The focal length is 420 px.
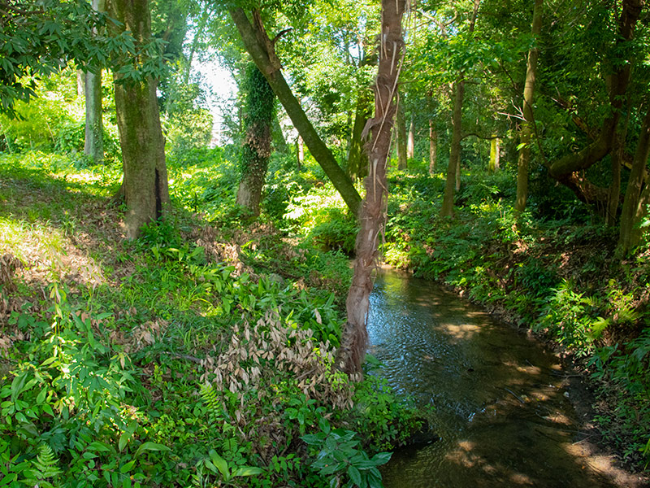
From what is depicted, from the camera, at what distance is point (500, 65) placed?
34.6 ft

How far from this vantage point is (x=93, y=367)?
10.8ft

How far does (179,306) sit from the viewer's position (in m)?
4.95

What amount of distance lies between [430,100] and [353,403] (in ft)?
65.0

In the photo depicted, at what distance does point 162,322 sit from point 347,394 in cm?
207

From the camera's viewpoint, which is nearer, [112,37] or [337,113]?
[112,37]

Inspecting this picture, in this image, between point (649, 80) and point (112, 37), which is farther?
point (649, 80)

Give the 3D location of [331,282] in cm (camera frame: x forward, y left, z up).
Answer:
(745, -12, -68)

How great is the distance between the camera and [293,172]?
55.8 feet

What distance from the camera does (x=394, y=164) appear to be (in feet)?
92.1

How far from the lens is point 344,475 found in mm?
3814

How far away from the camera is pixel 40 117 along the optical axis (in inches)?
579

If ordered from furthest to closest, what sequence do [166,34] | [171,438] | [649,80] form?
[166,34] → [649,80] → [171,438]

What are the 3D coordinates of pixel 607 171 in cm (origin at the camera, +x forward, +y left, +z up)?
(985, -655, 169)

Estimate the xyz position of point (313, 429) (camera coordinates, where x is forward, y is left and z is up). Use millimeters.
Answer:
(4094, 114, -1791)

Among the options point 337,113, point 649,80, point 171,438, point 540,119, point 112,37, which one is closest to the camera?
point 171,438

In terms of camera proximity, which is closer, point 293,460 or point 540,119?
point 293,460

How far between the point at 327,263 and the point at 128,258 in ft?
12.3

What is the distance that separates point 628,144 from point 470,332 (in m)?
5.39

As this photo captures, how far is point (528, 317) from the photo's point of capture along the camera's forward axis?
27.3 feet

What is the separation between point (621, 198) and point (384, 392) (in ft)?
24.9

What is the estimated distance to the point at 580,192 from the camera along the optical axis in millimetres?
9898

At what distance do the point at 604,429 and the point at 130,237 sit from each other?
6.70 m
